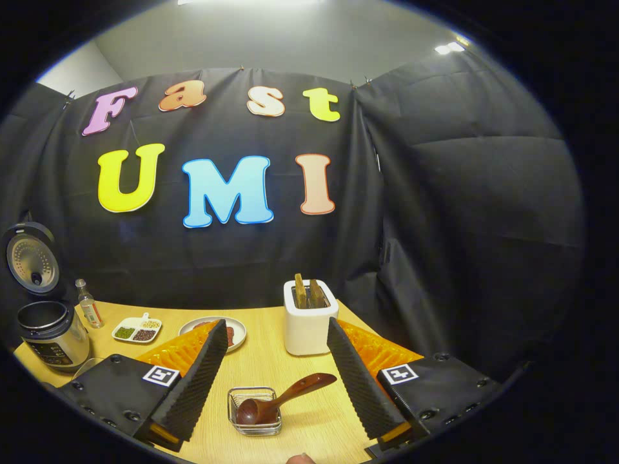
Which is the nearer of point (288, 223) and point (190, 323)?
point (190, 323)

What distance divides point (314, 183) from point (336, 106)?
0.63 m

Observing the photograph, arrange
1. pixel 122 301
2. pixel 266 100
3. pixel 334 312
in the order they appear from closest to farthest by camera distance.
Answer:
pixel 334 312
pixel 122 301
pixel 266 100

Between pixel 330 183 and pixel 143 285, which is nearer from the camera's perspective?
pixel 143 285

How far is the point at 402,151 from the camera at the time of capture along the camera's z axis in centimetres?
84.6

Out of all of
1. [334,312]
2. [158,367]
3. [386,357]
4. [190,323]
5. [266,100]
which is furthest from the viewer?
[266,100]

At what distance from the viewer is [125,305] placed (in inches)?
21.56

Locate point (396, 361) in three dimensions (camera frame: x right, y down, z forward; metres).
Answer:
(0.050, 0.075, 0.081)

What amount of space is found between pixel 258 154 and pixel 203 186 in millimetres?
294

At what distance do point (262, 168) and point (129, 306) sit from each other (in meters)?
0.90

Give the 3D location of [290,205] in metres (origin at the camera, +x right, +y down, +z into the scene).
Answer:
(-0.083, -0.135, 0.911)

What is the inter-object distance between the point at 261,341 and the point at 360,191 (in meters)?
0.88

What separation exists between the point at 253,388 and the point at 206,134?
3.404 feet

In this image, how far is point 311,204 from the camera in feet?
3.10

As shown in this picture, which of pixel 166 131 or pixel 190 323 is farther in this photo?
pixel 166 131

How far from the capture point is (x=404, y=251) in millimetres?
899

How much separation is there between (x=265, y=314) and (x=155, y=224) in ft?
1.97

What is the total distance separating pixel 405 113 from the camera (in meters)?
0.76

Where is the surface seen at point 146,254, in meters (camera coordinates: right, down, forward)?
(-0.666, 0.107, 0.650)

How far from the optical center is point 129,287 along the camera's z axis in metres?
0.61

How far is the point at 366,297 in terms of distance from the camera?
100.1 centimetres

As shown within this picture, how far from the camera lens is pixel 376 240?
1022 mm

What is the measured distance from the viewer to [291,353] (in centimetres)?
43.3
